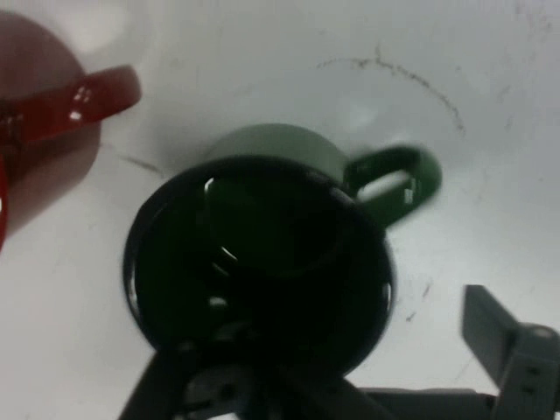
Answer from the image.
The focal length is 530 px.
What's the range from the camera to the spot at (38,221)?
About 267mm
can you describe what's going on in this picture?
a green mug with a dark rim sits on a scuffed white surface, seen from above, with part of a red mug at the left edge. dark gripper parts come in from the bottom and the lower right.
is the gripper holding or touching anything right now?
its dark fingers overlap the near rim of the green mug in view, but it's not clear whether they're actually touching or gripping it.
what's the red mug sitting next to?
it's next to a green mug.
How far is the mug at (262,254) from me, looking through this camera?
About 228mm
depth from camera for the spot at (504,124)
About 225mm
Please tell me the depth of the spot at (445,63) as seen from the camera.
About 218mm
